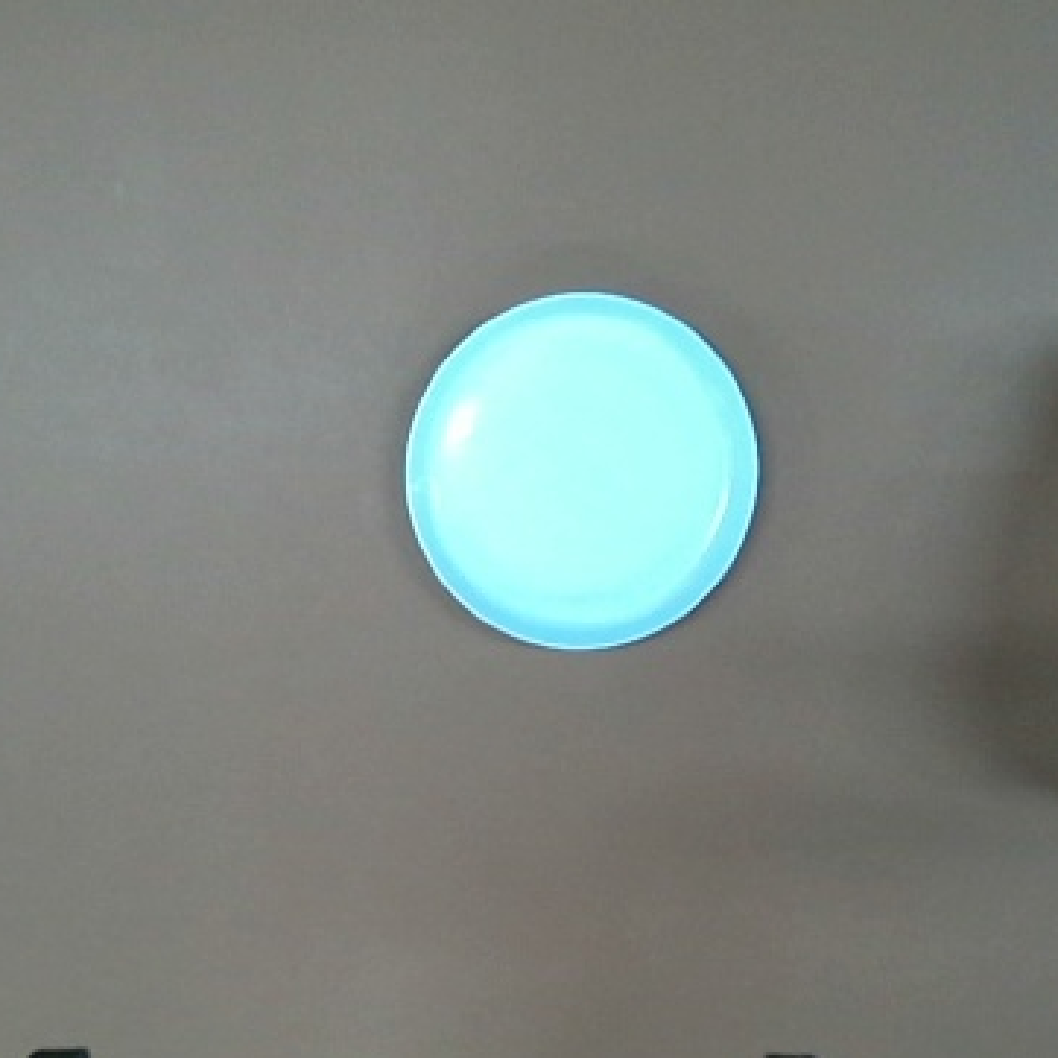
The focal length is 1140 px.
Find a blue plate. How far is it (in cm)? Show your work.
Position in the image: (583, 472)
Endpoints: (581, 293), (581, 647)
Size in the image = 647 - 293 = 354 px
Physical size ≈ 18.6 cm
Distance = focal length × physical size / size in the image = 1140 × 18.6 / 354 = 59.9 cm
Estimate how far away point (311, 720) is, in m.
0.649
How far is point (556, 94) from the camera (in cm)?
58.3
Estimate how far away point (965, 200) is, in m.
0.581
